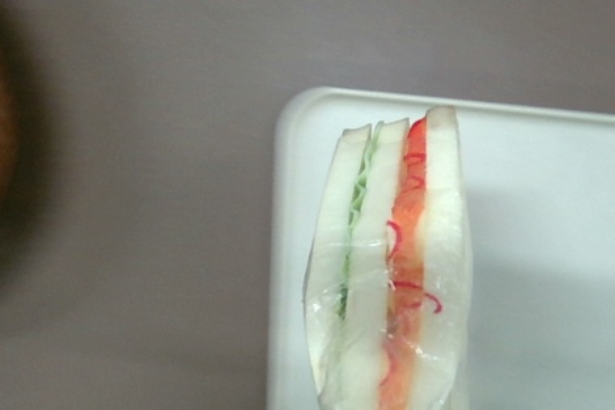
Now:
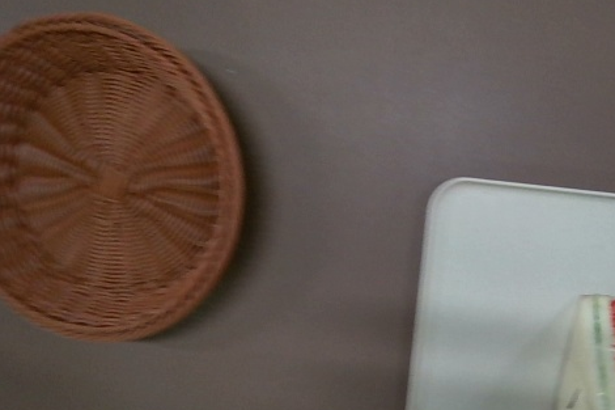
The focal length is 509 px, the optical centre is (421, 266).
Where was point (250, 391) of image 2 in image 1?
[64, 389]
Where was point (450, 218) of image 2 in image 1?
[315, 148]
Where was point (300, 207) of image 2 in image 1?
[106, 136]
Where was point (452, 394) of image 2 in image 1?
hidden
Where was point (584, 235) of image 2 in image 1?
[502, 170]
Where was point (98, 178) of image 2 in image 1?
out of view
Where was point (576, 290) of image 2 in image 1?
[493, 248]
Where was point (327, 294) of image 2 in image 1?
[155, 257]
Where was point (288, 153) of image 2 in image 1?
[81, 57]
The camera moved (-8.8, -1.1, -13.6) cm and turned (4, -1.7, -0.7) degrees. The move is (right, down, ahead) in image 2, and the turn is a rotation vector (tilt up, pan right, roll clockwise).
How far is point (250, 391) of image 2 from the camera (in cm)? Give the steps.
Match in image 1: (64, 389)
Lens distortion: small
With the camera's turn undone = (64, 389) rotated by (-4, 1.7, 0.7) degrees = (78, 420)
Disparity in x = 78 - 250 = -172 px
Pixels from centre = 78 - 421 = -343 px
Depth = (focal length × move right - pixels from centre × move ahead) / disparity = (509 × (-8.8) - (-343) × (-13.6)) / (-172) = (-4479.2 - 4664.8) / (-172) = -9144 / (-172) = 53.2 cm
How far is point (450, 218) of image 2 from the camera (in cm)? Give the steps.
Match in image 1: (315, 148)
Lens distortion: small
With the camera's turn undone = (315, 148) rotated by (-4, 1.7, 0.7) degrees = (333, 184)
Disparity in x = 333 - 450 = -117 px
Pixels from centre = 333 - 421 = -88 px
Depth = (focal length × move right - pixels from centre × move ahead) / disparity = (509 × (-8.8) - (-88) × (-13.6)) / (-117) = (-4479.2 - 1196.8) / (-117) = -5676 / (-117) = 48.5 cm
